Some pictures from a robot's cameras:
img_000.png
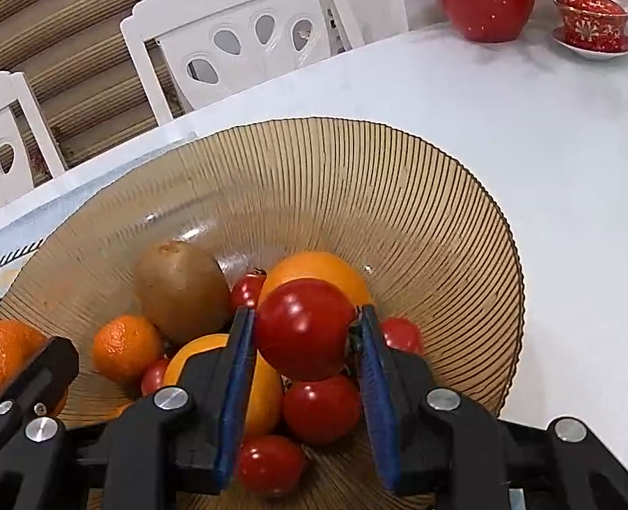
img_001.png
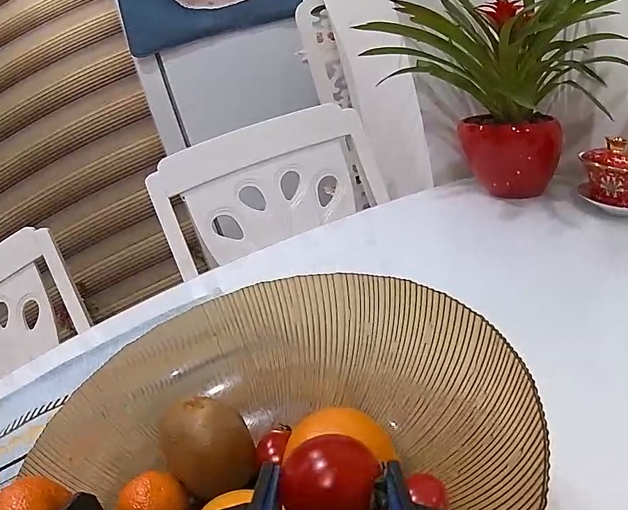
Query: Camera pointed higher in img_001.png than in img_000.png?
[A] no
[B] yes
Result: B
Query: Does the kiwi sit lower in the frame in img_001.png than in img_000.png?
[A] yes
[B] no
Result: A
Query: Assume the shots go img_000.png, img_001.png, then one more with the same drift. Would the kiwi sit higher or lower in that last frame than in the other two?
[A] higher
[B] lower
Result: B
